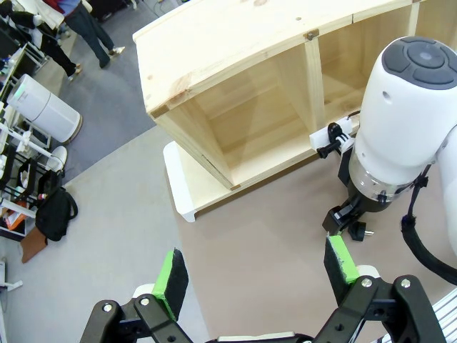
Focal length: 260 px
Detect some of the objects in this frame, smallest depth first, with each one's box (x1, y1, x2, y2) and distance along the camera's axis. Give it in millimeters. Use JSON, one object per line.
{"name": "wooden shelf", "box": [134, 0, 457, 208], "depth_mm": 529}
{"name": "white cylindrical air purifier", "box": [7, 74, 82, 143], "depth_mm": 1736}
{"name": "black backpack", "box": [36, 187, 78, 242], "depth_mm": 1823}
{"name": "brown cardboard piece", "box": [21, 227, 47, 264], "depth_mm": 1918}

